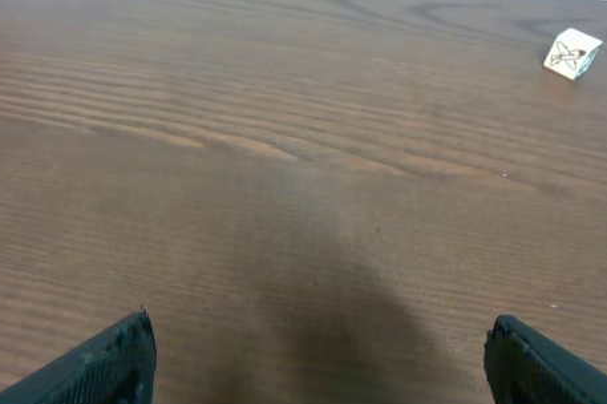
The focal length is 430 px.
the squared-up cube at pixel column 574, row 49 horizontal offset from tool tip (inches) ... 8 right
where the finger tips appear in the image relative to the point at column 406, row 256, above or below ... below
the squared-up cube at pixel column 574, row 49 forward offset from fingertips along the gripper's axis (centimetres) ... 31
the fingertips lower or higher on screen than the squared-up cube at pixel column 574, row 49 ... lower
